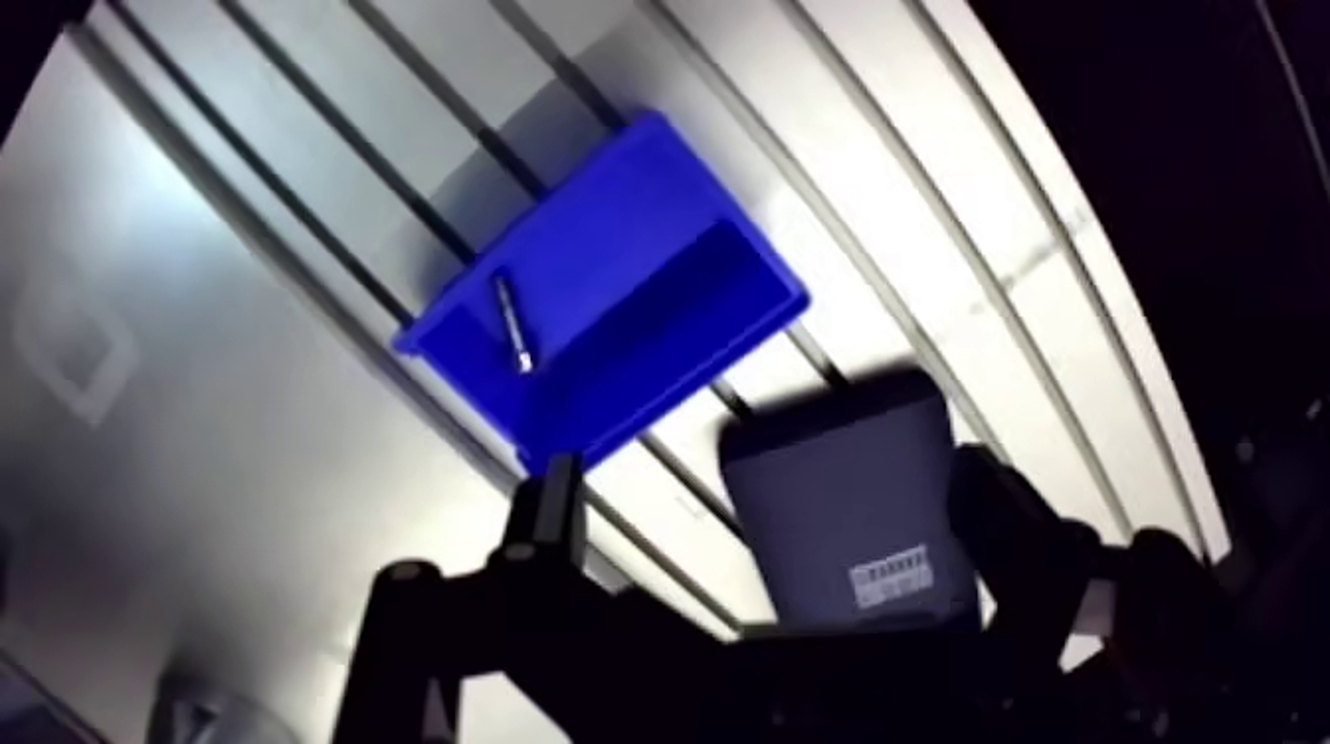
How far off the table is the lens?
It's 36.4 centimeters up.
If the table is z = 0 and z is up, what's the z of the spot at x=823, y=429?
It's 2.0 centimeters up.
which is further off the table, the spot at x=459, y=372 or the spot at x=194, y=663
It's the spot at x=459, y=372.
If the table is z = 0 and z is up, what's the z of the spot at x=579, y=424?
Its height is 4.2 centimeters.
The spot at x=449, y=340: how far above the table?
It's 1.8 centimeters up.
